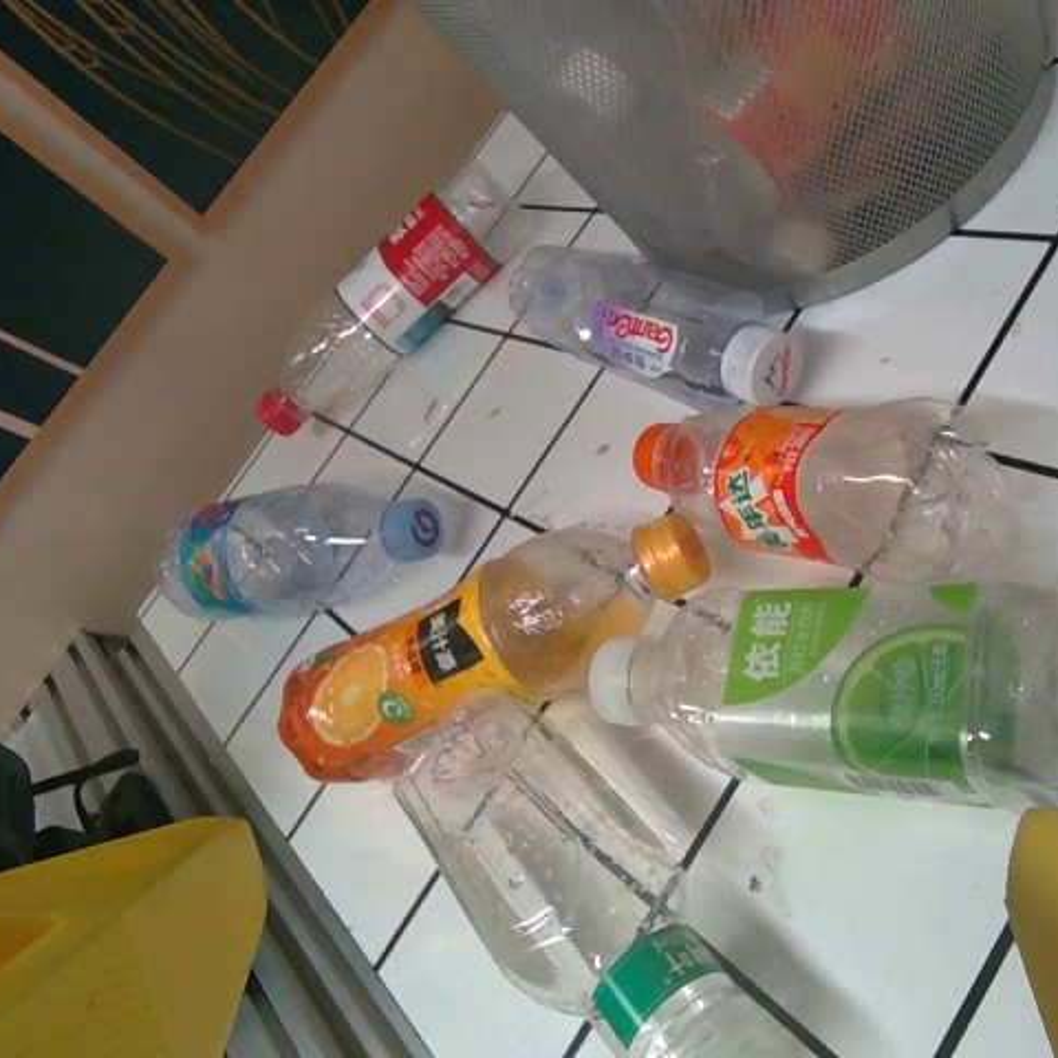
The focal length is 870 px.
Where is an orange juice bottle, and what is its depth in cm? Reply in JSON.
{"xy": [519, 629], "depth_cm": 33.8}
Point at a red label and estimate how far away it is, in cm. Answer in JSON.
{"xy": [759, 461], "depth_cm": 30.2}
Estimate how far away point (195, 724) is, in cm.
53.4
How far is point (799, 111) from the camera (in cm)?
32.3
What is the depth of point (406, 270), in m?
0.550
